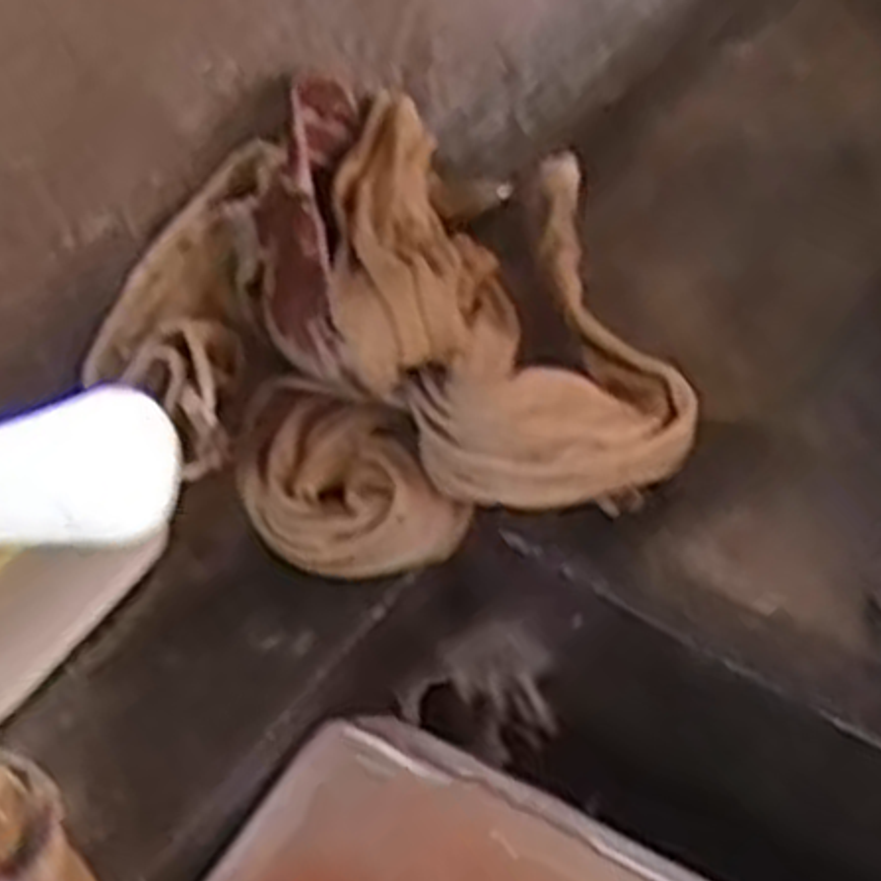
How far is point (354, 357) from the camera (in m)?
0.592
